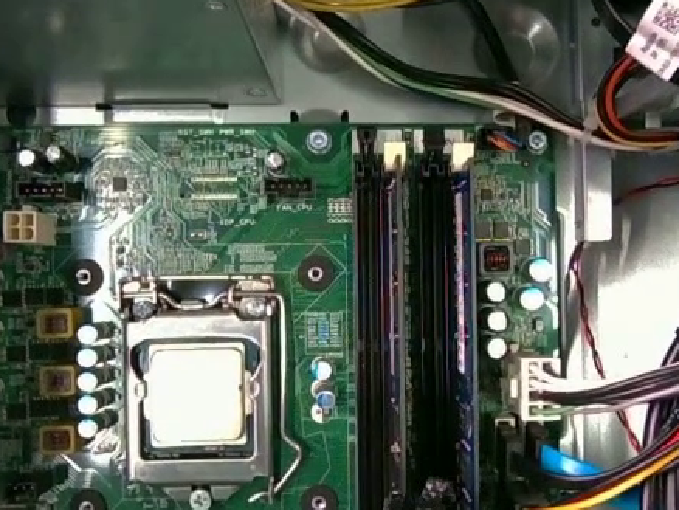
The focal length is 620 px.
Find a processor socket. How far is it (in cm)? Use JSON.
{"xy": [196, 399], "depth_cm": 19.4}
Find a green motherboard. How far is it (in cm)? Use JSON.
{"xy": [196, 210], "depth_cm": 20.0}
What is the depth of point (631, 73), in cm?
17.6
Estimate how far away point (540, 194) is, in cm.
20.5
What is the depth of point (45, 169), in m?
0.194
